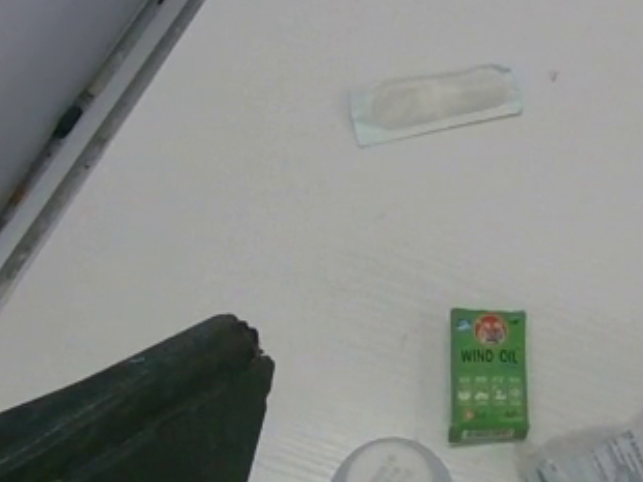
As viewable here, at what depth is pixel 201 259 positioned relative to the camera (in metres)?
0.45

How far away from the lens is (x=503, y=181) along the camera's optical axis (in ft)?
1.48

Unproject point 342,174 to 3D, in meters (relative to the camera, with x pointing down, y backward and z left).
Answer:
(-0.033, -0.462, -0.012)

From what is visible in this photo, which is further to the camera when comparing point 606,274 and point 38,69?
point 38,69

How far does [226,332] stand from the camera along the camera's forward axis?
0.14 metres

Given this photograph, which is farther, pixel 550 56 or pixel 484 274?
pixel 550 56

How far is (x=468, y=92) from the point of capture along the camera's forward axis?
0.47 meters

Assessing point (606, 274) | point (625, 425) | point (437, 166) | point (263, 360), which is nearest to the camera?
point (263, 360)

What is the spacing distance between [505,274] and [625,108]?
120 millimetres

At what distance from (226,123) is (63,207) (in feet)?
0.29

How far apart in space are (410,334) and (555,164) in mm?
118

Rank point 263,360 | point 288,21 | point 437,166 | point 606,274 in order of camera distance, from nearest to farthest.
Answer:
point 263,360, point 606,274, point 437,166, point 288,21

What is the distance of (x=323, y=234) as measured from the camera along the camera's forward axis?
448 mm

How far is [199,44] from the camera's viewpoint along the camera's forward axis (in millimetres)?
504

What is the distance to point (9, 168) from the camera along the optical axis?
51.9 cm

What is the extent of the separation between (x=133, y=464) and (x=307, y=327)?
31.7cm

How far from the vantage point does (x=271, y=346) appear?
0.43 m

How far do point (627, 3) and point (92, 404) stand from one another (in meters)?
0.46

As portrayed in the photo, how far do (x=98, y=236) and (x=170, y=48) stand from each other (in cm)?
12.0

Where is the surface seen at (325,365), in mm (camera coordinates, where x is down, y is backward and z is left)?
(56, -420, -3)

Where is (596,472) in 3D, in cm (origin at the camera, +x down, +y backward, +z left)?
(10.0, -37.2, -11.7)

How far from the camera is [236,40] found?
1.651 feet

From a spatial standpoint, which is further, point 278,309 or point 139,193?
point 139,193
